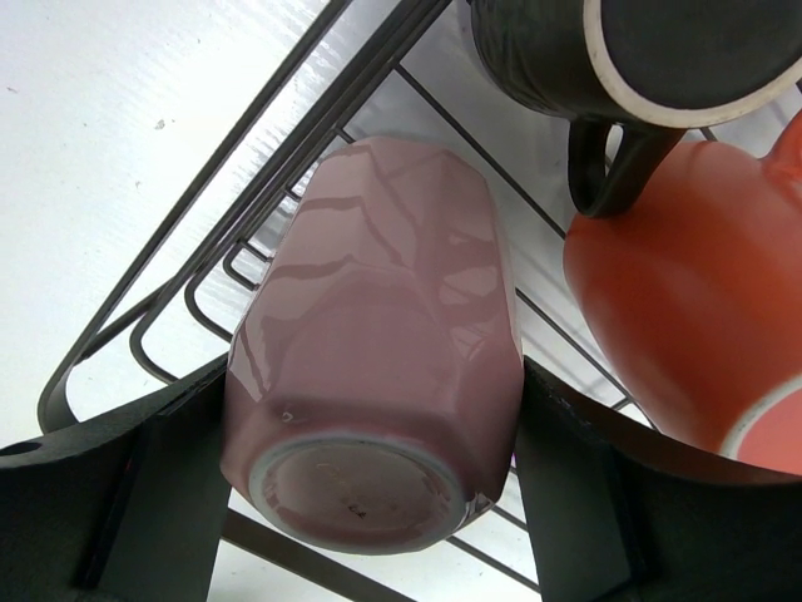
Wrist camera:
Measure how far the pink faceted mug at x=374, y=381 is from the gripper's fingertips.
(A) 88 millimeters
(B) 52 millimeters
B
